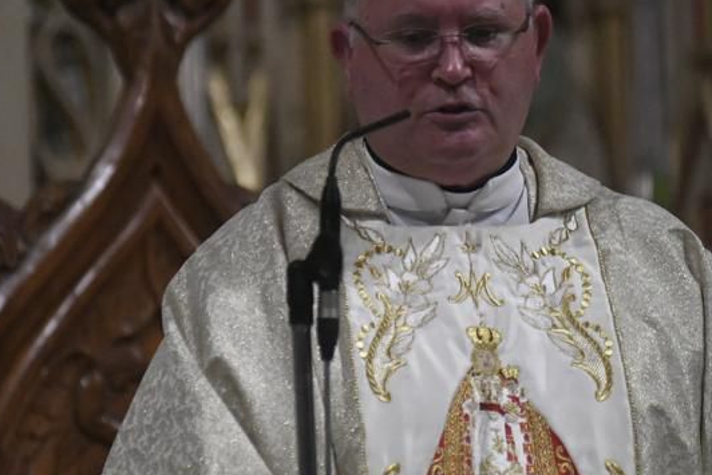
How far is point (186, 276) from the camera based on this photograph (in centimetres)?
705

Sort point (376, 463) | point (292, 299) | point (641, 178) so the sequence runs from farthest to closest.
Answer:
point (641, 178) → point (376, 463) → point (292, 299)

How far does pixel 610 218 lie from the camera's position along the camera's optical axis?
7.46 meters

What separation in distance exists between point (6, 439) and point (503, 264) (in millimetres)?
1003

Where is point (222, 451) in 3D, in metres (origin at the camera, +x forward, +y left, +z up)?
(6.62, 0.17, -0.28)

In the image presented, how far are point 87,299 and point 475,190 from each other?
37.6 inches

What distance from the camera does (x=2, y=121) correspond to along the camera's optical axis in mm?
11233

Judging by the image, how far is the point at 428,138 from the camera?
698 cm

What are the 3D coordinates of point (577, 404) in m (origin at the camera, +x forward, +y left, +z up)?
(7.04, -0.31, -0.23)

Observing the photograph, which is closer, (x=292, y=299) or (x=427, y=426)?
(x=292, y=299)

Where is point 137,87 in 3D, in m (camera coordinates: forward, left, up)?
(8.11, 0.35, 0.24)

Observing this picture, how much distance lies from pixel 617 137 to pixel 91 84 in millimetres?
1657

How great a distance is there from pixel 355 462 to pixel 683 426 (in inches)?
18.9

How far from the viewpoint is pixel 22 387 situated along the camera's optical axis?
25.7 ft

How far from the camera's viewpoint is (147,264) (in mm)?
8049

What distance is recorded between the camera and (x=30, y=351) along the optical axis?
7855mm

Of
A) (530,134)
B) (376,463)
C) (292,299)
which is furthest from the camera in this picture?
(530,134)

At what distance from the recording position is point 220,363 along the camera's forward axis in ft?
22.3

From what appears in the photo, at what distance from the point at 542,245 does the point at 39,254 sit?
3.05 feet

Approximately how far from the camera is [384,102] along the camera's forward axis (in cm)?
696

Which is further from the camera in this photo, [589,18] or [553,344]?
[589,18]

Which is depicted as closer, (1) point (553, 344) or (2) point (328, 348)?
(2) point (328, 348)

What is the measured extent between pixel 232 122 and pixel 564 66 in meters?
1.11
